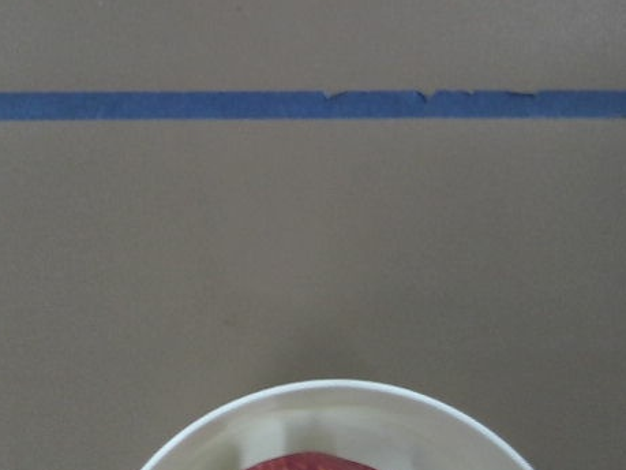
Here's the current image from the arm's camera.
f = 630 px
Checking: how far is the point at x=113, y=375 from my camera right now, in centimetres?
I'd say 19.2 cm.
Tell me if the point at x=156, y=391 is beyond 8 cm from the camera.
Yes.
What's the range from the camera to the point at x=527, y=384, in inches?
About 7.9 in from the camera.
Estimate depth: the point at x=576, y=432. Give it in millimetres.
I'd say 198 mm.
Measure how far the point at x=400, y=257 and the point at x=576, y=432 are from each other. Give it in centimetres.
Straight line: 7.5 cm.
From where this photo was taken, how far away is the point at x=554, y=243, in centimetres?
20.7 cm, roughly.
